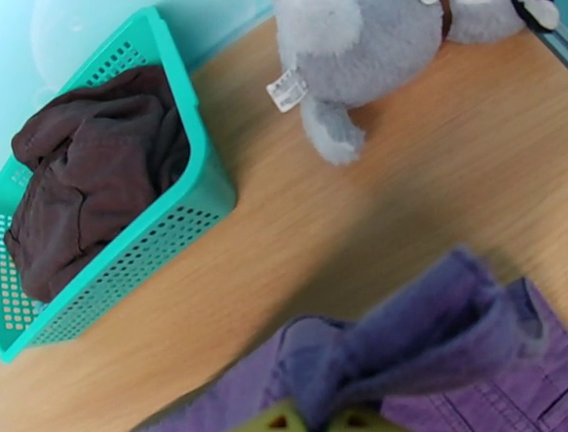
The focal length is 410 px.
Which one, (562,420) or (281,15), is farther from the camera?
(281,15)

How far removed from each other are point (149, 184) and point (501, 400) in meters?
0.28

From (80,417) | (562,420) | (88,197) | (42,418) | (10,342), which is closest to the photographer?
(562,420)

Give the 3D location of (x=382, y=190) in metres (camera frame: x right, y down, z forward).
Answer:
(0.075, -0.019, 0.308)

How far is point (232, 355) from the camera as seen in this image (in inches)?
12.84

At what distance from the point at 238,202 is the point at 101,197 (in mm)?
125

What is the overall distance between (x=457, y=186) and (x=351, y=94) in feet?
0.34

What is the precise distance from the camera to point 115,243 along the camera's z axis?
27.8cm

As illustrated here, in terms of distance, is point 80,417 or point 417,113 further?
point 80,417

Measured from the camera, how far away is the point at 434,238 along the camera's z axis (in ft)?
0.92

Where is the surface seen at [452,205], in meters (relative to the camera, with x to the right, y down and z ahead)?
(0.122, -0.008, 0.280)

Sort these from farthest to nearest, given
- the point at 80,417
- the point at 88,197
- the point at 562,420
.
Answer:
the point at 80,417 → the point at 88,197 → the point at 562,420

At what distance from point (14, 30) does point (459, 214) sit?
493 mm

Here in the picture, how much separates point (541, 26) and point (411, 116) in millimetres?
136

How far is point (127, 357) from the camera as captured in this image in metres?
0.38

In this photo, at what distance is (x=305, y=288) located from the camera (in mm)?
315

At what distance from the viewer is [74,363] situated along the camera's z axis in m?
0.42

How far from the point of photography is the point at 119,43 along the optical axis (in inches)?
15.54

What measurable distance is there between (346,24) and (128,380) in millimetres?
378

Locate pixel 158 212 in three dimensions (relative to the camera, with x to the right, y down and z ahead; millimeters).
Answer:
(-84, -3, 266)

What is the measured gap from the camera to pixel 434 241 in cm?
27.9

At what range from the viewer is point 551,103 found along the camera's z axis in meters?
0.26

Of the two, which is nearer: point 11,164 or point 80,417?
point 80,417
